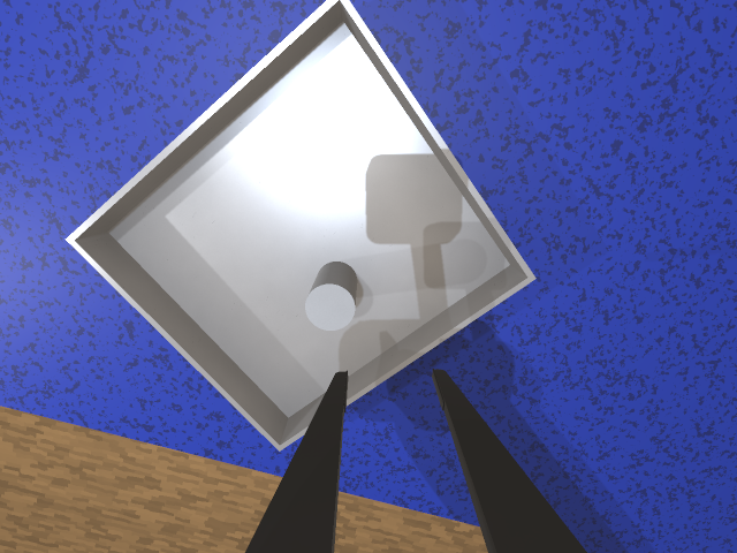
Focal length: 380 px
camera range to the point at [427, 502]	32 centimetres
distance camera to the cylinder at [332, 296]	21 centimetres
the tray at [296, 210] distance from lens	25 centimetres
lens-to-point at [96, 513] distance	128 centimetres
